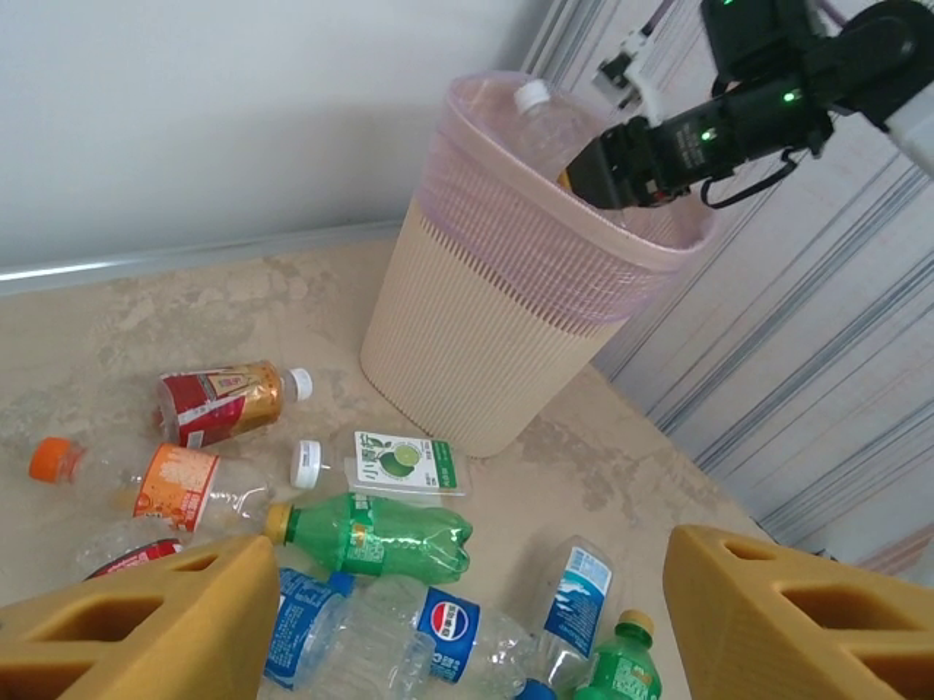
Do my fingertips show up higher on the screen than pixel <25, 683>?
yes
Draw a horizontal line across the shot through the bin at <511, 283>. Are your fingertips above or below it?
below
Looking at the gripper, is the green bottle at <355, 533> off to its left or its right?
left
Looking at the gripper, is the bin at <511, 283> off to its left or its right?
right
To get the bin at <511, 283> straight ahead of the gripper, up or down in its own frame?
down
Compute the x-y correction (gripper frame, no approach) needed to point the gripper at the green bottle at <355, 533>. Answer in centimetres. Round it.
8 centimetres to the left, 24 centimetres down
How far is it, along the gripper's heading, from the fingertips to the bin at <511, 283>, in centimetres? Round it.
37 centimetres
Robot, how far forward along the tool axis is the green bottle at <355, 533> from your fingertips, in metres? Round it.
0.25 metres
